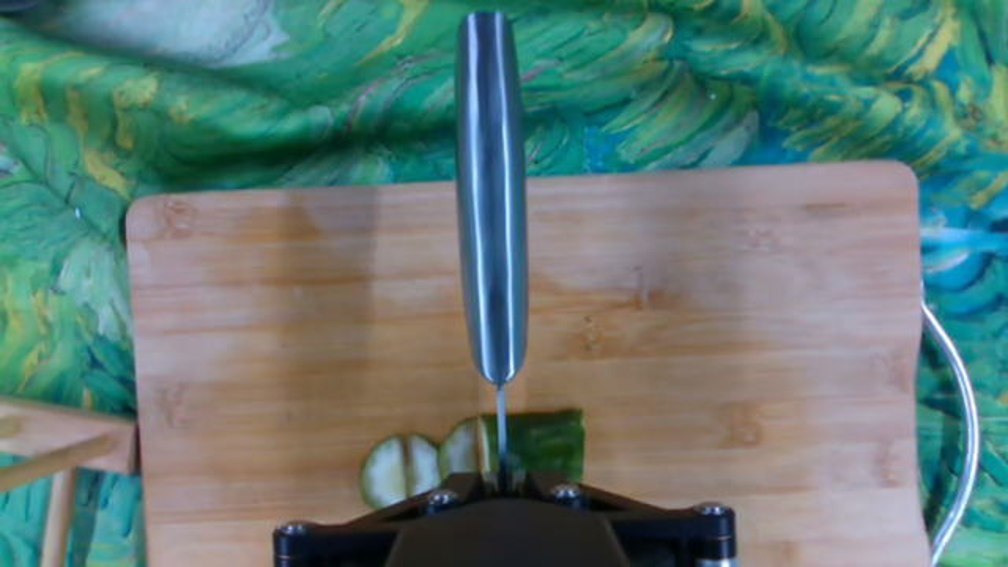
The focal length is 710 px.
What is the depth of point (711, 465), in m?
0.302
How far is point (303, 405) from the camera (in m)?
0.304
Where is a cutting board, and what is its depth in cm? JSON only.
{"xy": [726, 320], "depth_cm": 30.0}
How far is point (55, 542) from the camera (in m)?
0.309
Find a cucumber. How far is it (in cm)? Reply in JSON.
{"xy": [400, 478], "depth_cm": 29.7}
